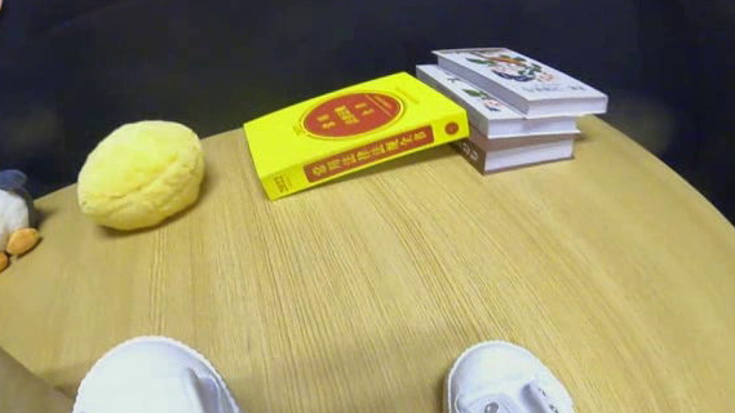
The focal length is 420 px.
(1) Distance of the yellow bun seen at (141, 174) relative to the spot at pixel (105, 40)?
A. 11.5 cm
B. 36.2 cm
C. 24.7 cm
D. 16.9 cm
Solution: B
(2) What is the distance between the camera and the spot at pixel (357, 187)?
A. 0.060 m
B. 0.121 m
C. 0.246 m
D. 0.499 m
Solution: D
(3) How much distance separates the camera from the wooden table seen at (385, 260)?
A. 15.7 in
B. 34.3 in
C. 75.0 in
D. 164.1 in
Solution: A
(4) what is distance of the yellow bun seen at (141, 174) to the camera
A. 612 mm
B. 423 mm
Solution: B
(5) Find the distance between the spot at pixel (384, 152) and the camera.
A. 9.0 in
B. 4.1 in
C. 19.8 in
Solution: C
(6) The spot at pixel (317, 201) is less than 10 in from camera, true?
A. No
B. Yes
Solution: A
